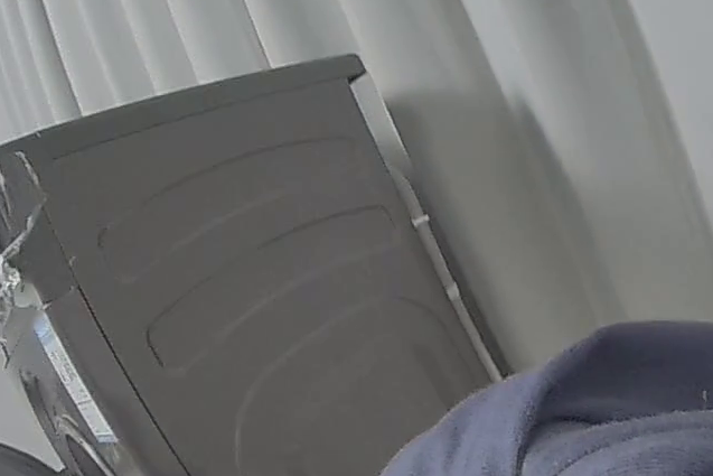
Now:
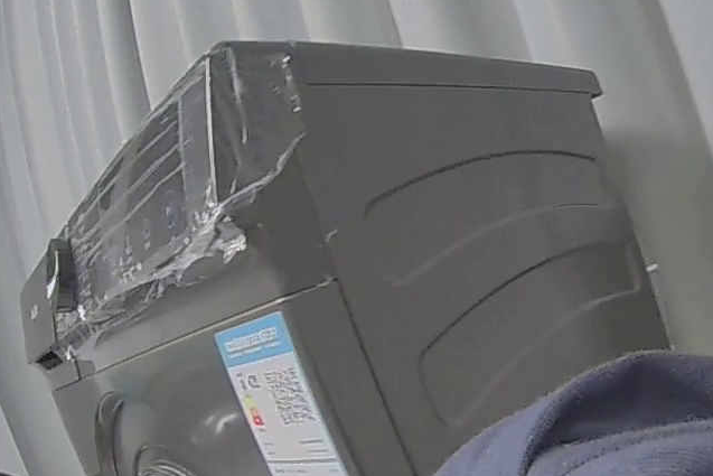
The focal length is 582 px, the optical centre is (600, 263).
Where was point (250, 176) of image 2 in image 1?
[14, 234]
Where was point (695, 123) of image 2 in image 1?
[487, 74]
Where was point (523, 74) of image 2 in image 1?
[257, 85]
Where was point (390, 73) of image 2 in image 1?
[115, 130]
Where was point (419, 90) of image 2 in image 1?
[143, 134]
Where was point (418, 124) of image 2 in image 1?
[142, 162]
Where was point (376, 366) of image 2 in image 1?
[111, 339]
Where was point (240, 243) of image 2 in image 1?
[17, 277]
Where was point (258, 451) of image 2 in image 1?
[72, 398]
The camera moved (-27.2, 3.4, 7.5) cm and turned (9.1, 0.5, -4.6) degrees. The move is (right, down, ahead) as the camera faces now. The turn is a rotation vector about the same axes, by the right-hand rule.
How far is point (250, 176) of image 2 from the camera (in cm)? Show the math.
In image 1: (14, 234)
Lens distortion: too large to triangulate
Estimated depth ≈ 23.3 cm
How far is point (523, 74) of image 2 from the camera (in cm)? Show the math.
In image 1: (257, 85)
Lens distortion: too large to triangulate
Estimated depth ≈ 46.3 cm
